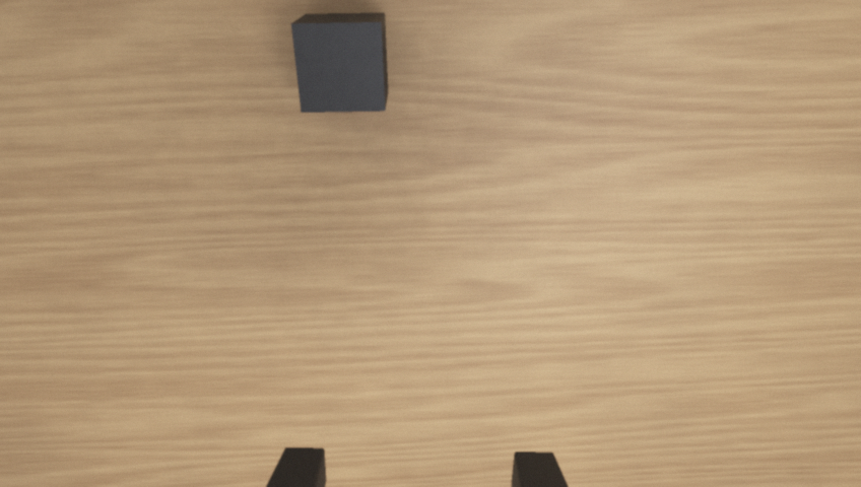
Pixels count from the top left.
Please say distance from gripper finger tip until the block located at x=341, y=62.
roughly 109 millimeters

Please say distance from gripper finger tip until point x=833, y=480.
roughly 248 millimeters

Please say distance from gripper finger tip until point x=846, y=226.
roughly 187 millimeters

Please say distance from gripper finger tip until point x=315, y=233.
roughly 103 millimeters

